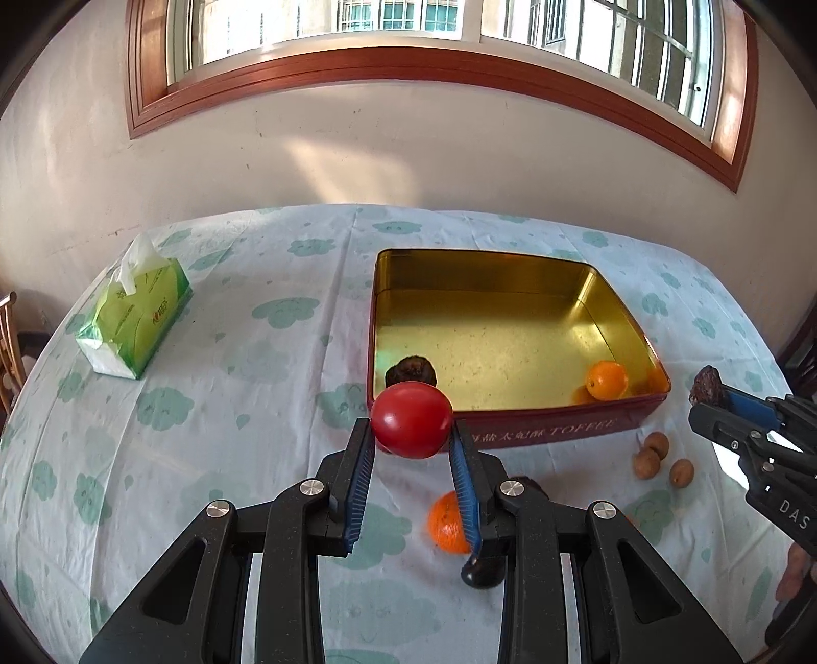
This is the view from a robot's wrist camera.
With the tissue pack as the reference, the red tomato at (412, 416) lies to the right in the picture.
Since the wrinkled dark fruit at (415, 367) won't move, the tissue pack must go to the right in the image to meet it.
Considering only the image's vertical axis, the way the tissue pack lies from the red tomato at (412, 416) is up.
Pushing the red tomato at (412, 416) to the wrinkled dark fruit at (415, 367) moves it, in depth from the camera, farther
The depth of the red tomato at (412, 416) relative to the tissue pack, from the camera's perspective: closer.
